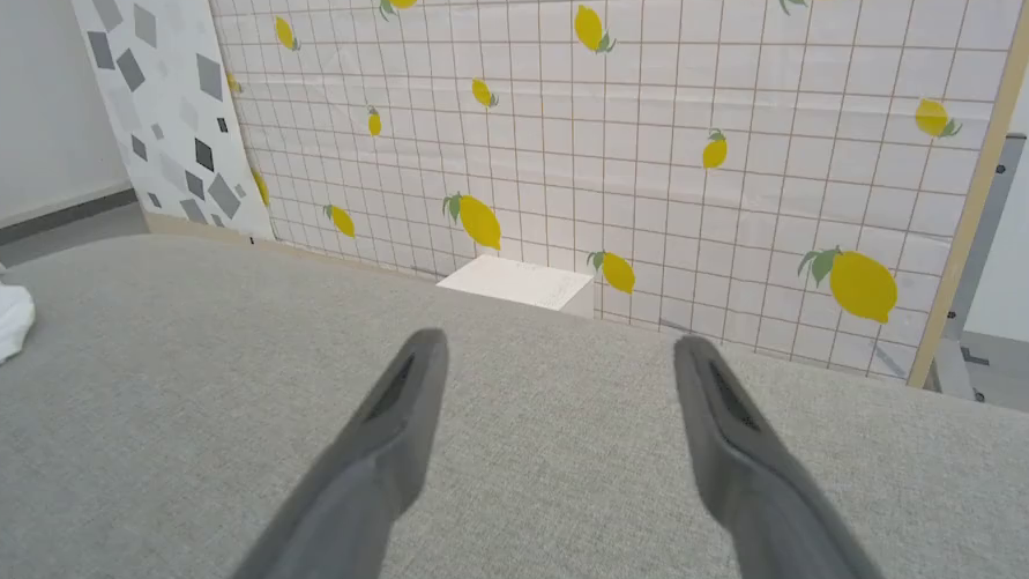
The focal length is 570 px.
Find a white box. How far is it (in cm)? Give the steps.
Location: (514, 281)
Opposite edges: (457, 270), (593, 297)
Apparent span = sqrt((593 - 457)^2 + (297 - 270)^2) = 139 px
Real span ≈ 23.6 cm
Distance from the camera = focal length * real span / apparent span = 570 * 23.6 / 139 = 96.8 cm
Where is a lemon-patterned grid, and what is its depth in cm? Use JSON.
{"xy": [817, 79], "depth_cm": 65.0}
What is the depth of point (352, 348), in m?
0.328
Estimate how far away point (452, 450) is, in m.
0.244
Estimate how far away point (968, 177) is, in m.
0.615
